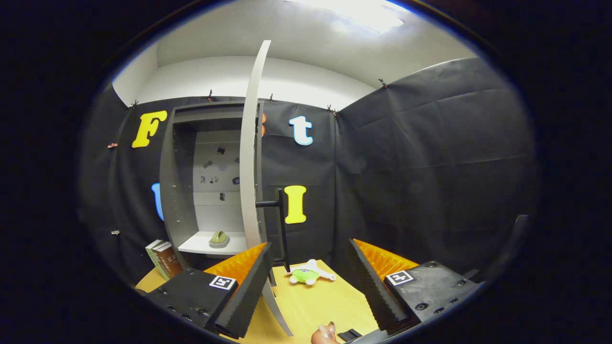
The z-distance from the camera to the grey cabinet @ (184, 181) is 523 millimetres.
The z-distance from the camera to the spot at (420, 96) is 582 millimetres.
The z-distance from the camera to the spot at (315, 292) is 494 millimetres.
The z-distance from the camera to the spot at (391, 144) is 842 millimetres.
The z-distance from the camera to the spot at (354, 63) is 1337 millimetres.
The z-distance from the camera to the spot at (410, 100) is 653 millimetres.
